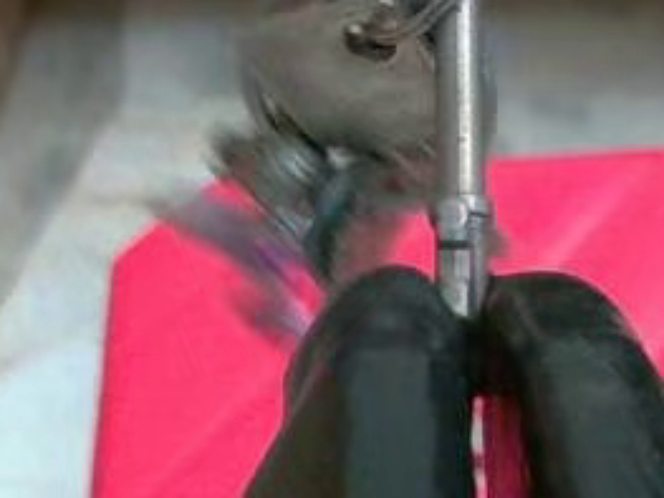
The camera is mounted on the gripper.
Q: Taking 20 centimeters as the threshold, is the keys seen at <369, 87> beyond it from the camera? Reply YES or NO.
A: NO
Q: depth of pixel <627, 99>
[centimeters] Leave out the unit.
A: 102.6
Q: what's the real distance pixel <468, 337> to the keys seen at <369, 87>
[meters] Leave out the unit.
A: 0.038
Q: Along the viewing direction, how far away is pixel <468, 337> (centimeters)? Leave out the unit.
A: 9.9
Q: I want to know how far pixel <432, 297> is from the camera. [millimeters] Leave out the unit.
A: 85
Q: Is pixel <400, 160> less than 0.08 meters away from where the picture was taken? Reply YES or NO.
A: NO
